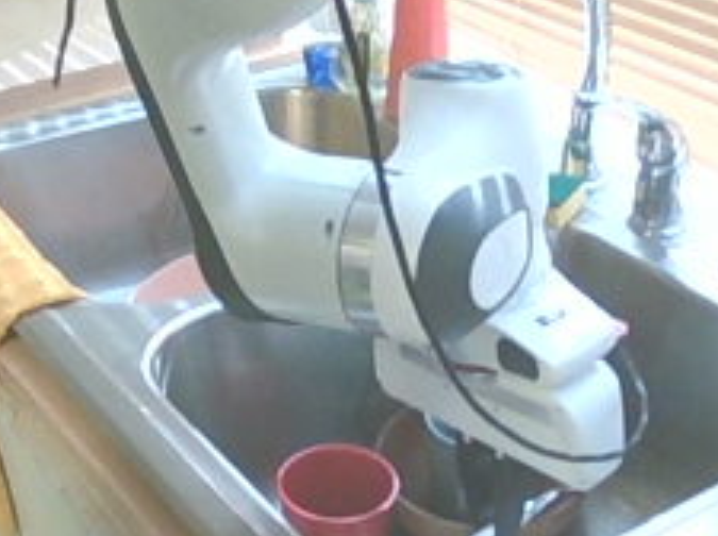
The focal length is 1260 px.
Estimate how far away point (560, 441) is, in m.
0.78
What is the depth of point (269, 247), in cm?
67.3
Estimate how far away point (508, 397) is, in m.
0.80
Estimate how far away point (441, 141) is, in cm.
66.8
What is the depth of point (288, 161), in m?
0.69
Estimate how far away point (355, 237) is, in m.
0.65
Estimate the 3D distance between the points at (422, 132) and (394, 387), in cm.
25.1
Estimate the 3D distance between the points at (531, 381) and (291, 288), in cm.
15.8
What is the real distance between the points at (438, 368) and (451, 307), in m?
0.19
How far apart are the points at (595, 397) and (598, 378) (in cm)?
1.3
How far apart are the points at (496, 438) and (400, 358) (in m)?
0.09
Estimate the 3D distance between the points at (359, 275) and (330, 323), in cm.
4.7
